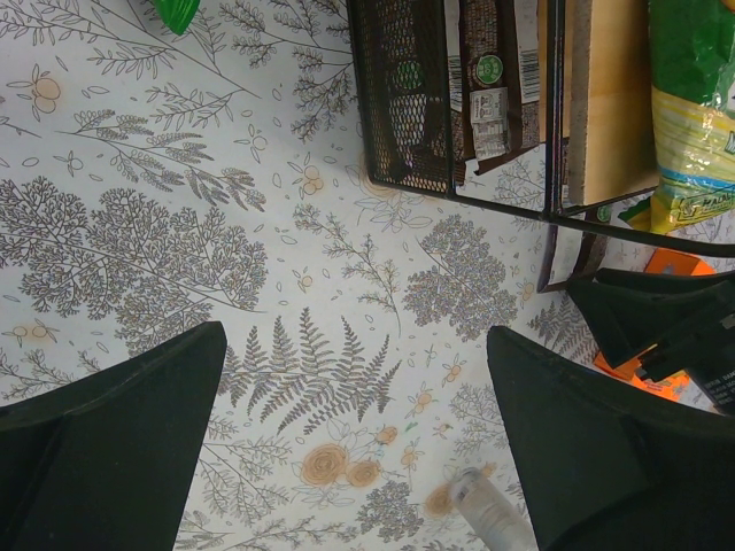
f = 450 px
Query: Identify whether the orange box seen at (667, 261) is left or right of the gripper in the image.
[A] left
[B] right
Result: B
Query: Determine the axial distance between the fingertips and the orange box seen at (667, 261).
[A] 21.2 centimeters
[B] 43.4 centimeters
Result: A
